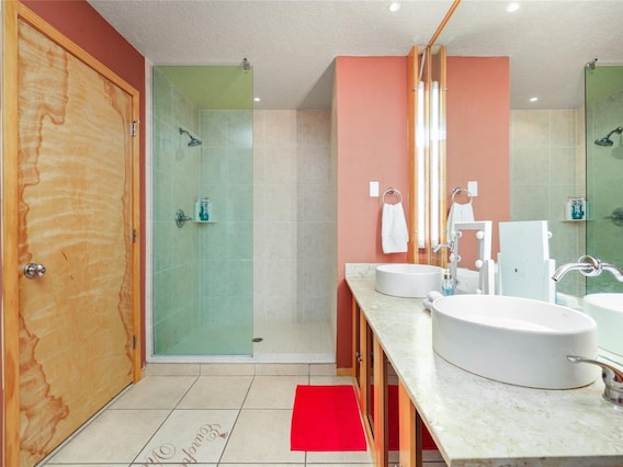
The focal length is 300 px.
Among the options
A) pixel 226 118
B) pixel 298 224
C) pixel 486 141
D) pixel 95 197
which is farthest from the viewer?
pixel 298 224

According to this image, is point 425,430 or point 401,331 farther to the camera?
point 401,331

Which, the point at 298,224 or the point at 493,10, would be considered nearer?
the point at 493,10

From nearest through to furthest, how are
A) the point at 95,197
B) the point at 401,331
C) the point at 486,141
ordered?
the point at 401,331 → the point at 486,141 → the point at 95,197

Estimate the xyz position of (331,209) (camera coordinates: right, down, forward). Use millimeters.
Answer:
(188, -208, 2641)

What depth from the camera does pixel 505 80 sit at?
1213 mm

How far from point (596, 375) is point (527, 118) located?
808mm

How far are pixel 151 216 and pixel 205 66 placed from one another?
1236 millimetres

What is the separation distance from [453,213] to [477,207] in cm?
21

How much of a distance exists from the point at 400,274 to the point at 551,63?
3.45ft

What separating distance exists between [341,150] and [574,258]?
5.21ft

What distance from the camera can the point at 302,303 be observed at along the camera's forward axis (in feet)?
10.4

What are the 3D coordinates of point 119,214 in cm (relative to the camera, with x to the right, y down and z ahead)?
(-123, -12, 197)

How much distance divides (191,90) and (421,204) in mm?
2046

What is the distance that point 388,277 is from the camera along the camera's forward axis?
1639 mm

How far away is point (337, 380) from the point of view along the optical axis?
6.93 feet

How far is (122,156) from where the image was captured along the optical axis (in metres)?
2.00

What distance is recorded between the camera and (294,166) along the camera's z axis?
3162 millimetres

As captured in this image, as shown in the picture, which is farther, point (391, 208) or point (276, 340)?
point (276, 340)

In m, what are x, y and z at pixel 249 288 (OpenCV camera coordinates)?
(-0.53, 0.48, 2.62)

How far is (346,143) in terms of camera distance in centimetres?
216

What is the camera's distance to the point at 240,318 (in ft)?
8.48

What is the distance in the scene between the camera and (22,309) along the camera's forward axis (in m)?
1.34
